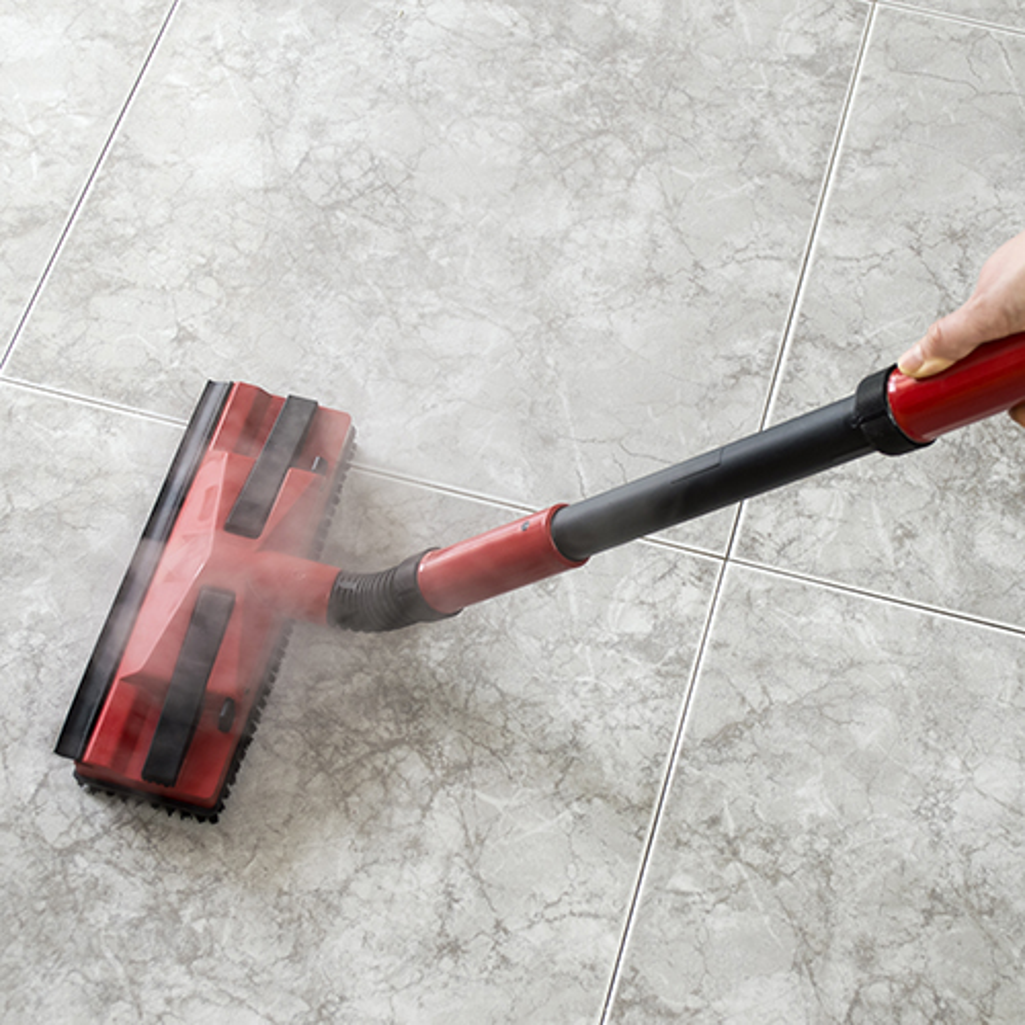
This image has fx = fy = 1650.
In this image, which is closer: the black plastic housing seen at (x=732, y=472) or the red plastic casing seen at (x=236, y=572)?
(A) the black plastic housing
(B) the red plastic casing
Answer:
(A) the black plastic housing
How far off is the spot at (x=558, y=634) from whoever took this picture?
(A) 64 centimeters
(B) 126 centimeters
Answer:
(B) 126 centimeters
Camera-to-spot at (x=985, y=513) range?
(A) 270 centimeters
(B) 129 centimeters
Answer:
(B) 129 centimeters
